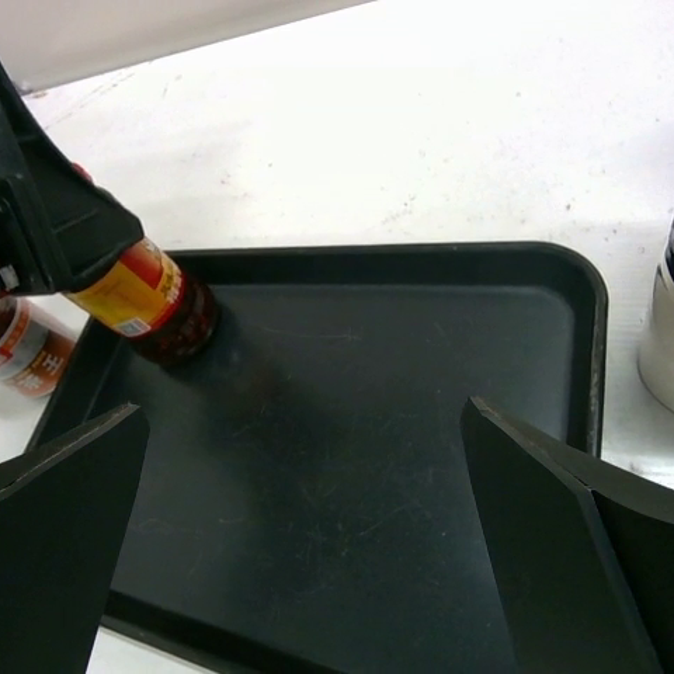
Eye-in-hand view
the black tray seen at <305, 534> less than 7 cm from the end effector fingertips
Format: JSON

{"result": false}

